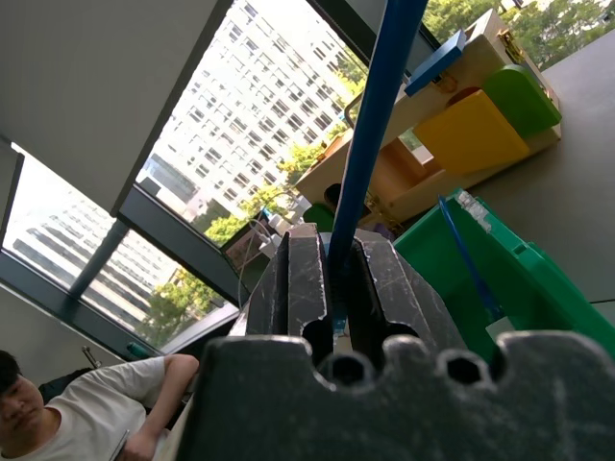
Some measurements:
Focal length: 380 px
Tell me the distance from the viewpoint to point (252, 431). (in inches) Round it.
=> Approximately 2in.
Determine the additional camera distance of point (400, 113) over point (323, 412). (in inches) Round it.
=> Approximately 15in.
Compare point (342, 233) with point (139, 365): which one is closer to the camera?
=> Point (342, 233).
